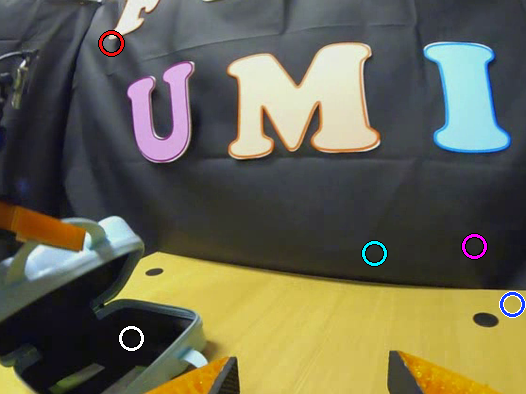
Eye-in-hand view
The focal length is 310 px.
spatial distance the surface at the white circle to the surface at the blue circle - 0.79 m.
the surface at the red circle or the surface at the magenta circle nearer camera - The surface at the magenta circle.
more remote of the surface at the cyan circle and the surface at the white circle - The surface at the cyan circle.
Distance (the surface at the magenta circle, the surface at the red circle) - 1.34 m.
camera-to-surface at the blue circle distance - 0.44 m.
